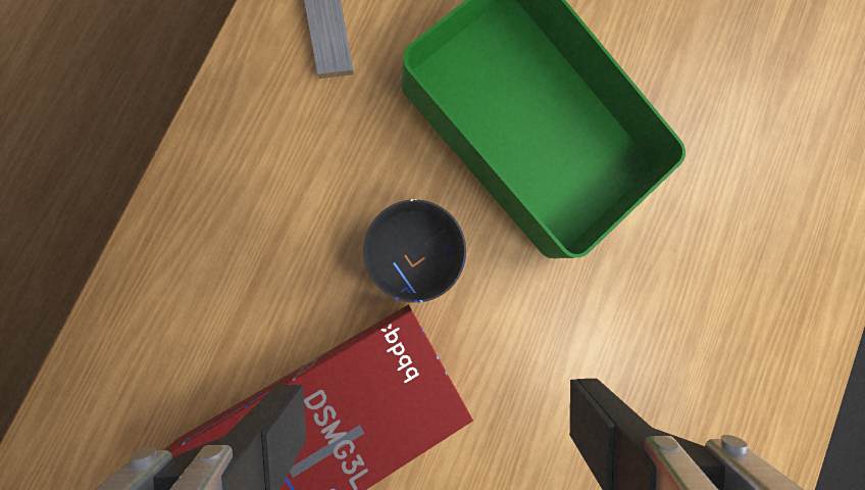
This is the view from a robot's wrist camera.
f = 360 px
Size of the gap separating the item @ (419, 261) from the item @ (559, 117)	35 millimeters
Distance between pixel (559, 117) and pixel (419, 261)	141 millimeters
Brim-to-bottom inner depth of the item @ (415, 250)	22 millimeters
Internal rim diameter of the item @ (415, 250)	59 millimeters
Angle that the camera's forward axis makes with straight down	8°
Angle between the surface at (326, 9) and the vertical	90°
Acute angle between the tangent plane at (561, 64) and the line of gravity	89°
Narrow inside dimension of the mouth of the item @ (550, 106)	104 millimeters
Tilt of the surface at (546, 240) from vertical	1°
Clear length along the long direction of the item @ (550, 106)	160 millimeters
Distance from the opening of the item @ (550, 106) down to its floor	30 millimeters
